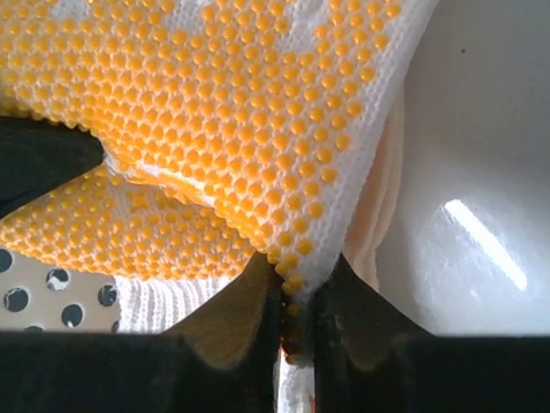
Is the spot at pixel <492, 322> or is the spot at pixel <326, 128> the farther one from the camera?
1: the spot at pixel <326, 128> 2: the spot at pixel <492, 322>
2
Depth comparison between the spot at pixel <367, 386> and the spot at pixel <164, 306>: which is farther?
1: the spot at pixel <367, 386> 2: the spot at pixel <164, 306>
2
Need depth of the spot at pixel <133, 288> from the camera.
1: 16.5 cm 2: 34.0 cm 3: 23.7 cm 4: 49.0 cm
1
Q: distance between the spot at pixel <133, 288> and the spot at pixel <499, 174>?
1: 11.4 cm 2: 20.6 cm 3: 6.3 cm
1
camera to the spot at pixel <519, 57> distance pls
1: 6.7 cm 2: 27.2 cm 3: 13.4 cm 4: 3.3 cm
3
